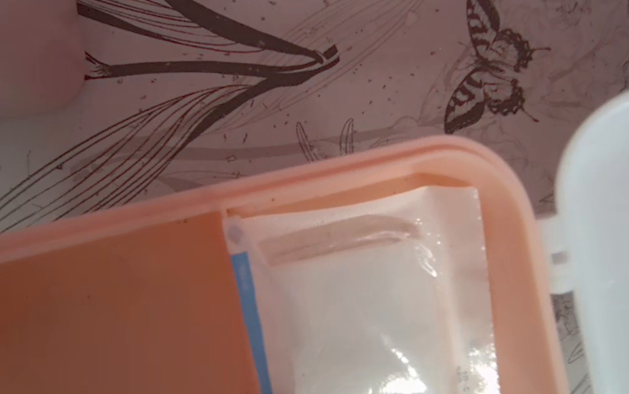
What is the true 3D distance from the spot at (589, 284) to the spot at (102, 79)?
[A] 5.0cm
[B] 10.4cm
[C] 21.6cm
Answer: C
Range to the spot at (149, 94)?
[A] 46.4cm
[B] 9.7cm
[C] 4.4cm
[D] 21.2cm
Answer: D
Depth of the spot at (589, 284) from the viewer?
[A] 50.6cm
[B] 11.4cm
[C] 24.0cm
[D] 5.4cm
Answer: B
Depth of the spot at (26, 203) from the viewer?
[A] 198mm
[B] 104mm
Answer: A
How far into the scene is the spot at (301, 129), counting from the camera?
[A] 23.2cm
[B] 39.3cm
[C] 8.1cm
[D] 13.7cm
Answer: A
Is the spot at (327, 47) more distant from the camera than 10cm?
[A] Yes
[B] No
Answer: A
